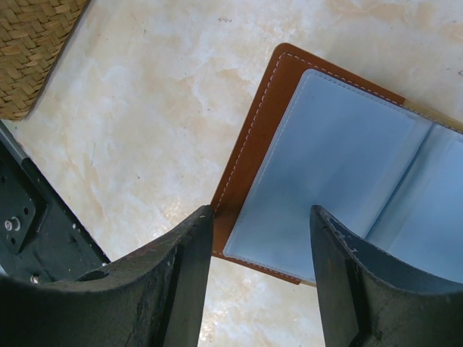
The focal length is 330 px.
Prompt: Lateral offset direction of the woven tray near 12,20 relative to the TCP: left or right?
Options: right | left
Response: left

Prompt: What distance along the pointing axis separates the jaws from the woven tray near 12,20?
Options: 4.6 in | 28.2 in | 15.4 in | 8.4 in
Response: 4.6 in

